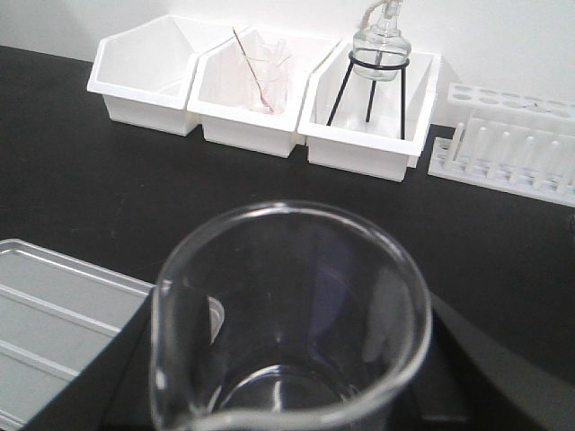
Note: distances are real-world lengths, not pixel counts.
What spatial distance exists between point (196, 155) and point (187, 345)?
53.3 cm

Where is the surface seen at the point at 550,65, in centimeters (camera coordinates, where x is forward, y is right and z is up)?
(63.8, 37.3, 19.3)

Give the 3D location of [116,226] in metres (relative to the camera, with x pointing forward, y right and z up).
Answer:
(0.476, -0.182, -0.027)

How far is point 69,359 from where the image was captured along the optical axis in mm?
340

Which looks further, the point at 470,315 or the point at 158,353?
the point at 470,315

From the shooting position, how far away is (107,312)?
37.7cm

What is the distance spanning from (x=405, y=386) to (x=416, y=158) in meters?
0.552

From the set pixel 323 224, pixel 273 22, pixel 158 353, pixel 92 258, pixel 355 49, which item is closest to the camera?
pixel 158 353

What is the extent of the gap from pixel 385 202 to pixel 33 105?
57.1 centimetres

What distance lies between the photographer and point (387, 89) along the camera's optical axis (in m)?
0.684

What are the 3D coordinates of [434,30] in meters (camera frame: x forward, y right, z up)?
(0.662, 0.217, 0.254)

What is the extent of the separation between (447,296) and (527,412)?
0.380 metres

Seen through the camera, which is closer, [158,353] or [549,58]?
[158,353]

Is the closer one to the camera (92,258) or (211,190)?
(92,258)

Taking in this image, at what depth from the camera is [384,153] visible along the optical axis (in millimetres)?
558

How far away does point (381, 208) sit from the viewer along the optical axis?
530 millimetres

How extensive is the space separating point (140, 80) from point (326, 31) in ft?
1.004

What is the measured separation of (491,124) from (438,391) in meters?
0.559

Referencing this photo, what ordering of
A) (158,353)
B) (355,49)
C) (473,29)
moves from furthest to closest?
(473,29) > (355,49) > (158,353)

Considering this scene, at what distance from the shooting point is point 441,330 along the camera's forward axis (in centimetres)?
9.1

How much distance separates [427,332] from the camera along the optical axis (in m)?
0.086

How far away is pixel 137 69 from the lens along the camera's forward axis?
703 millimetres

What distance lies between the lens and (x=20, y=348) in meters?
0.347
